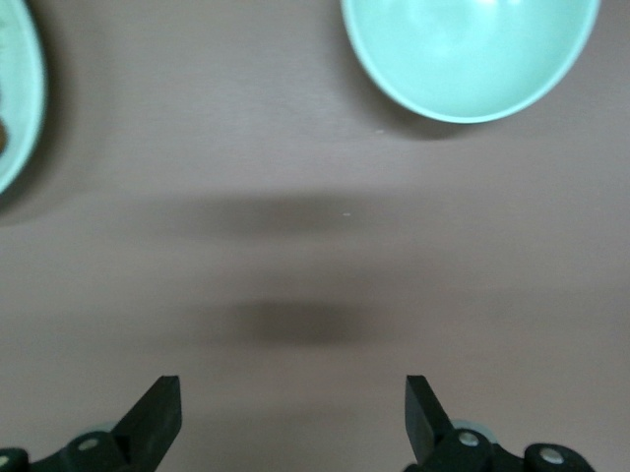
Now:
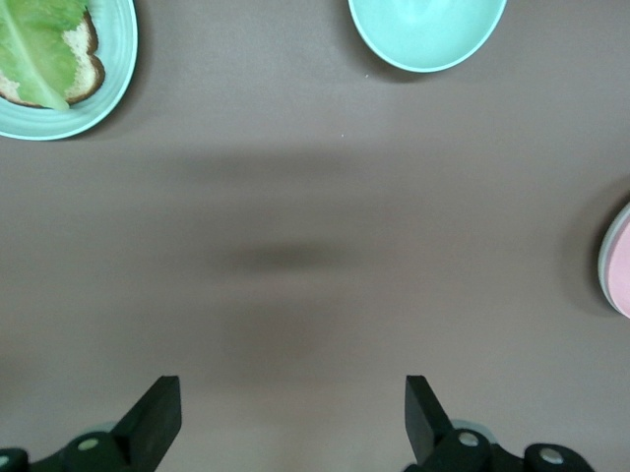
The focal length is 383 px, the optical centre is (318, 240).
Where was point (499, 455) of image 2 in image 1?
on the gripper
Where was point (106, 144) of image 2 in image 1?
[13, 230]
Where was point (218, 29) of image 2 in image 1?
[167, 74]
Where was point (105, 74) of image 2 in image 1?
[9, 135]
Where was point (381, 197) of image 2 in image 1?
[405, 298]
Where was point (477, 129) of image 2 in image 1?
[543, 201]
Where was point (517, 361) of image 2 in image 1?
out of view
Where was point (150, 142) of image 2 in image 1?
[74, 227]
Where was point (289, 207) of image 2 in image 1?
[273, 315]
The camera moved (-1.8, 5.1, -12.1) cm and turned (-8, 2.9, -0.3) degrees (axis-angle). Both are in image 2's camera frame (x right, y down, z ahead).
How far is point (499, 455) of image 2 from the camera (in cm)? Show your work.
In image 1: it moves with the camera, so can't triangulate
Depth by eye ≈ 10.1 cm
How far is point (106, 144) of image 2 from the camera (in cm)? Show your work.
In image 1: (13, 230)
Lens distortion: small
Corrected for the turn = (13, 230) rotated by (8, -2.9, 0.3) degrees = (-25, 173)
Shift in x = -25 − 106 = -131 px
Pixels from centre = -25 − 318 = -343 px
Depth = (focal length × move right − pixels from centre × move ahead) ÷ shift = (383 × (-1.8) − (-343) × (-12.1)) ÷ (-131) = (-689.4 − 4150.3) ÷ (-131) = -4839.7 ÷ (-131) = 36.9 cm
